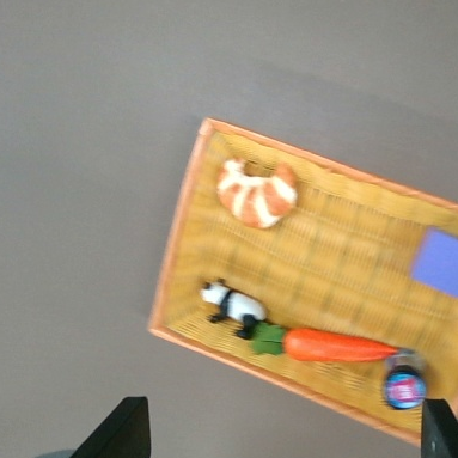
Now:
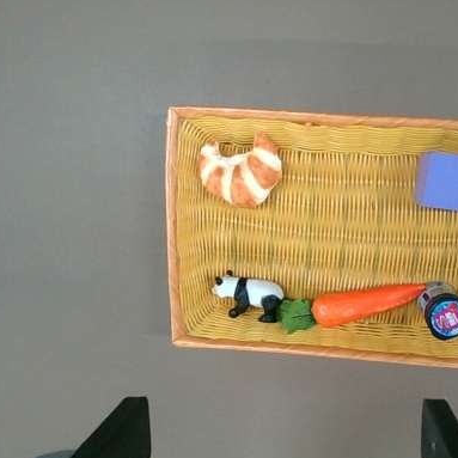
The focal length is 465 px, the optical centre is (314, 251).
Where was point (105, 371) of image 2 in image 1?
[86, 333]
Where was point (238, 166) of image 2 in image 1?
[254, 189]
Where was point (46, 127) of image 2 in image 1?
[97, 99]
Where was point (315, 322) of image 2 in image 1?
[283, 351]
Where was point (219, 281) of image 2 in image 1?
[207, 286]
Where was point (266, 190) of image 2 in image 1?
[273, 218]
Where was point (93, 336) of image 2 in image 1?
[84, 299]
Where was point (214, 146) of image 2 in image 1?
[239, 163]
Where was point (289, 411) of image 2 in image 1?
[239, 424]
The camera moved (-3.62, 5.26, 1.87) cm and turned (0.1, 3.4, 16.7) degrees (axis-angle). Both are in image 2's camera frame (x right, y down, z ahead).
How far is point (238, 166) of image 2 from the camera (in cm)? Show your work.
Same point in image 1: (254, 189)
Lens distortion: small
Without the rotation = (254, 189) rotated by (-0.1, -3.4, -16.7) degrees = (211, 213)
Parallax in y = 213 - 166 = 47 px
Pixels from centre = 213 - 251 = -38 px
Depth = (focal length * move down - pixels from centre * move ahead) / parallax = (465 * 5.26 - (-38) * 1.87) / 47 = (2445.9 - (-71.06)) / 47 = 2516.96 / 47 = 53.6 cm
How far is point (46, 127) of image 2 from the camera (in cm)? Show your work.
Same point in image 1: (97, 99)
Lens distortion: small
Without the rotation = (97, 99) rotated by (-0.1, -3.4, -16.7) degrees = (27, 170)
Parallax in y = 170 - 127 = 43 px
Pixels from centre = 170 - 251 = -81 px
Depth = (focal length * move down - pixels from centre * move ahead) / parallax = (465 * 5.26 - (-81) * 1.87) / 43 = (2445.9 - (-151.47)) / 43 = 2597.37 / 43 = 60.4 cm
